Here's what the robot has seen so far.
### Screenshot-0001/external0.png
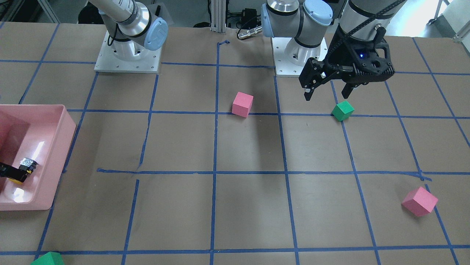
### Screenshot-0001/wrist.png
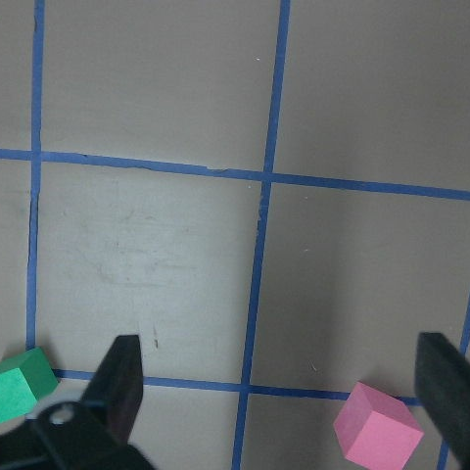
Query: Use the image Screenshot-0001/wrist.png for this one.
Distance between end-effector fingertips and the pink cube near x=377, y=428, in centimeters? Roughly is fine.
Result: Distance from the fingertips to the pink cube near x=377, y=428: 36 centimetres.
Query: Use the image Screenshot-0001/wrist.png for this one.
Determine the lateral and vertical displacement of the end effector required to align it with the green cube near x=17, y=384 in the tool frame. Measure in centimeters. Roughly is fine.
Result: For the TCP to aim directly at the green cube near x=17, y=384, the required in-plane correction is 24 centimetres left and 17 centimetres down.
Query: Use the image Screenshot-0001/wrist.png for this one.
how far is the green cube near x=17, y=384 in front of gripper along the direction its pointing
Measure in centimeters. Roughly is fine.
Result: Ignoring sideways offset, the green cube near x=17, y=384 is ahead of the fingertips along the approach axis by 26 centimetres.
